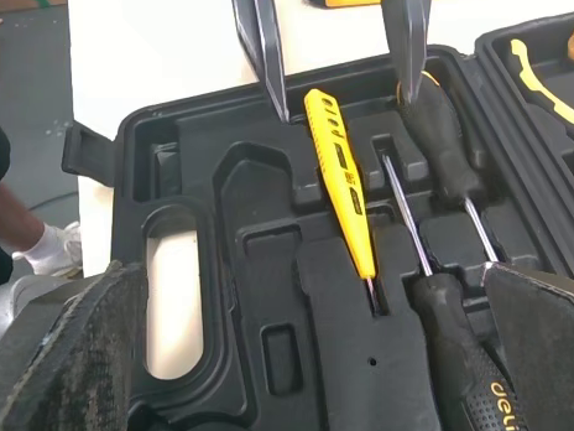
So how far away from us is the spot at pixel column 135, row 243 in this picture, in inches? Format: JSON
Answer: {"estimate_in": 8.8}
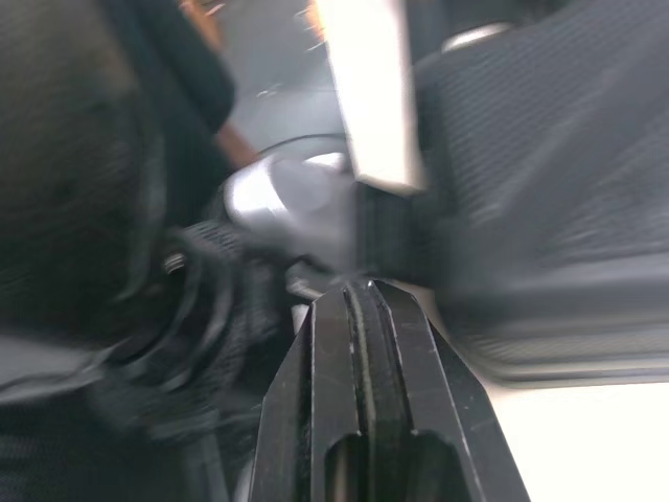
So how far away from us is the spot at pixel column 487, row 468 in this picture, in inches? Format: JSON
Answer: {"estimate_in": 2.1}
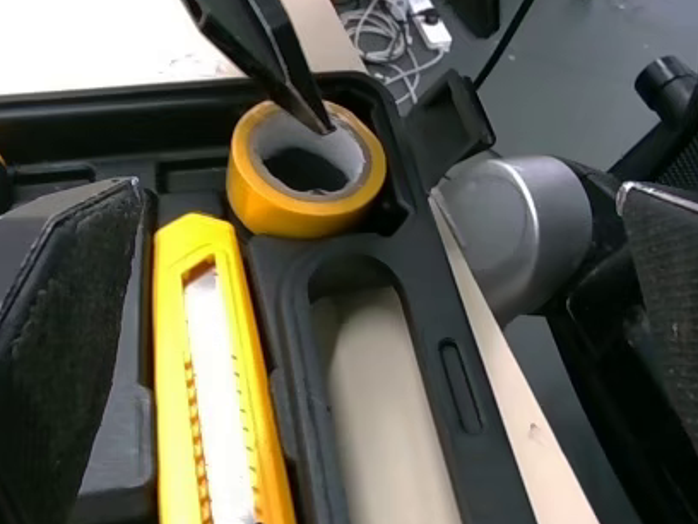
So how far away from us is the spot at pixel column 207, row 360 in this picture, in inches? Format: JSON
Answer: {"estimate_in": 7.1}
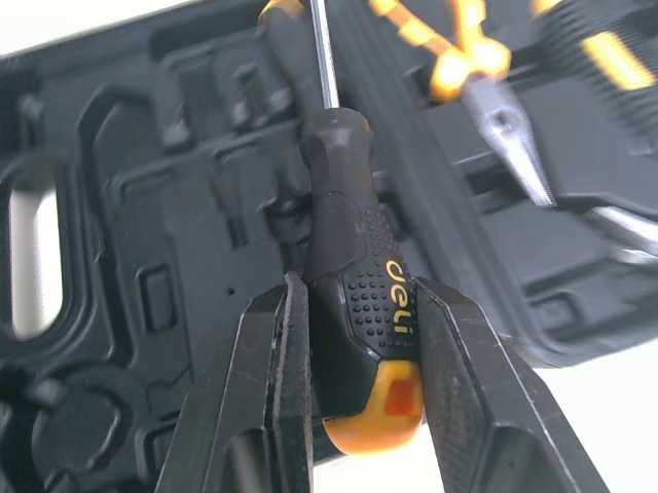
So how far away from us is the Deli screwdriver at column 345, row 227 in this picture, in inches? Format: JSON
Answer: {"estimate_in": 3.8}
